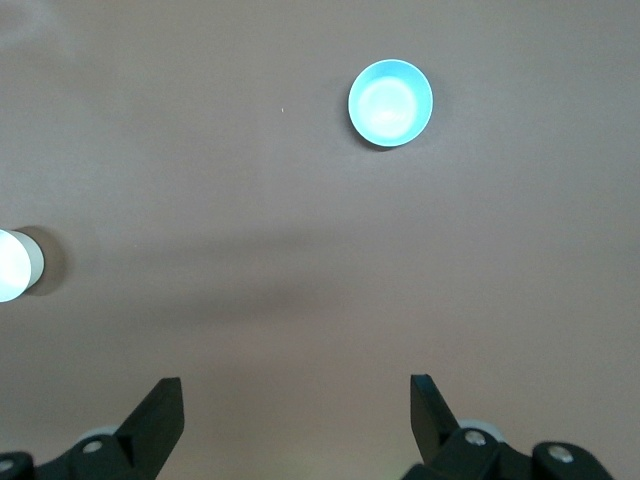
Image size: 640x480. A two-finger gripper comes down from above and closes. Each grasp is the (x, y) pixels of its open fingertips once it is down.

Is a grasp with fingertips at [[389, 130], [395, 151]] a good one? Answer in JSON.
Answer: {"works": true}

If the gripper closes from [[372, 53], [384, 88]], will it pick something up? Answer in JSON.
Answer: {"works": true}

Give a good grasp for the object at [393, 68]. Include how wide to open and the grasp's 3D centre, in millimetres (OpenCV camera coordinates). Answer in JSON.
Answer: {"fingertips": [[343, 109], [366, 101]], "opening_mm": 36, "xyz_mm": [48, -205, 582]}

